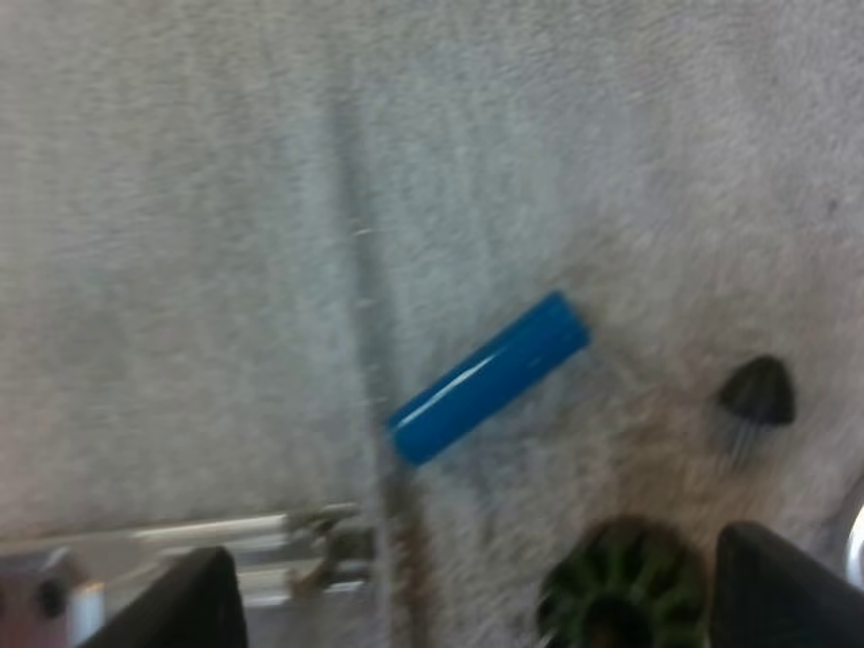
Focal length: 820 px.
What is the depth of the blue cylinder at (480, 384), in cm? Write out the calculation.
Actual size ≈ 6.6 cm
Endpoints: (395, 449), (574, 314)
Apparent size = √((574 − 395)² + (449 − 314)²) = 224 px
Distance from the camera = focal length × actual size / apparent size = 820 × 6.6 / 224 = 24.2 cm
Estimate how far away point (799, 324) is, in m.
0.224
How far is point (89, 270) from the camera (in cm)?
30.1
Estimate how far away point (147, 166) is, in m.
0.297
